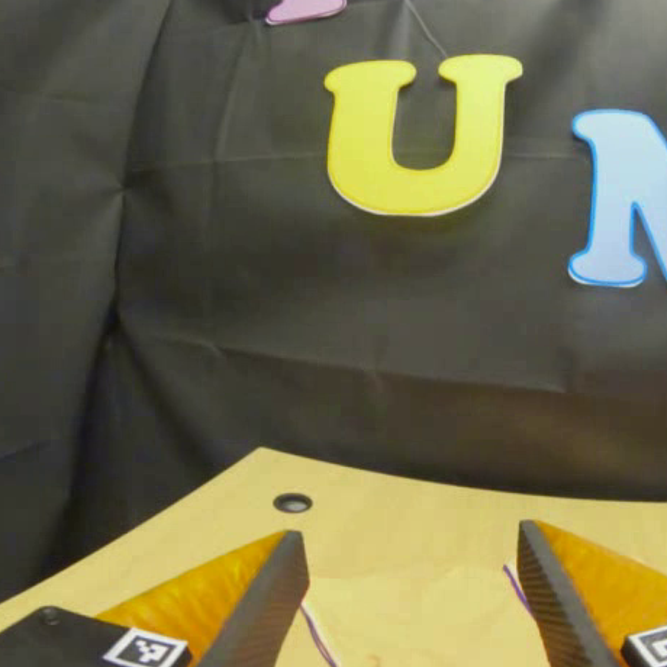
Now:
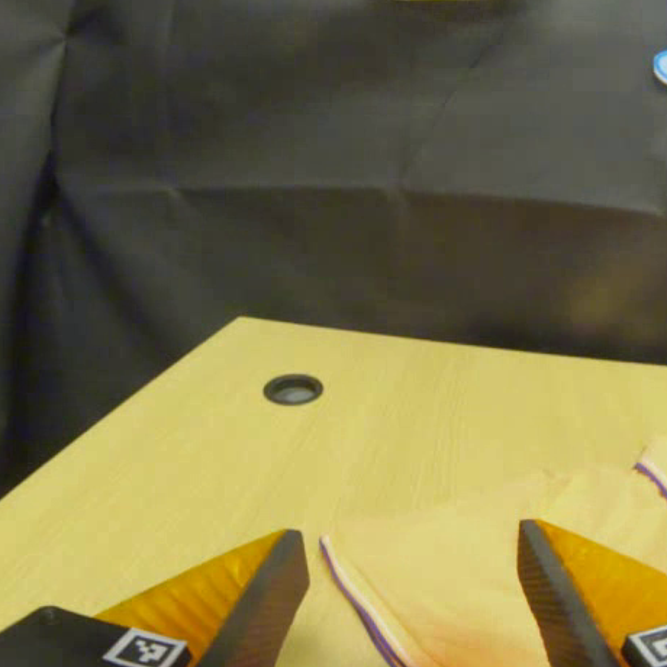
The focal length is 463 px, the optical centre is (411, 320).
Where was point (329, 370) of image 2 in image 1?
[319, 491]
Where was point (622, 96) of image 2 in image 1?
[542, 294]
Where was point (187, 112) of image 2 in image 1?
[226, 289]
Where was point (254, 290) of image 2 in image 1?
[272, 430]
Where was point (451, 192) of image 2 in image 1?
[411, 373]
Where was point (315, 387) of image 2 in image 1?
[308, 503]
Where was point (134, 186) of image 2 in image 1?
[184, 338]
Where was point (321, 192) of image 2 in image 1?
[322, 365]
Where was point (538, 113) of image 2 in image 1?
[474, 316]
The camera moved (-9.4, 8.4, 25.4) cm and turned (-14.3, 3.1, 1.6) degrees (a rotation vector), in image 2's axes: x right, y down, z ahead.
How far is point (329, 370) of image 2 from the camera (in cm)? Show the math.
Same point in image 1: (319, 491)
Lens distortion: too large to triangulate
Depth by eye ≈ 48.6 cm
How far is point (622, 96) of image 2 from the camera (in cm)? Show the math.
Same point in image 1: (542, 294)
Lens distortion: too large to triangulate
Depth by eye ≈ 46.9 cm
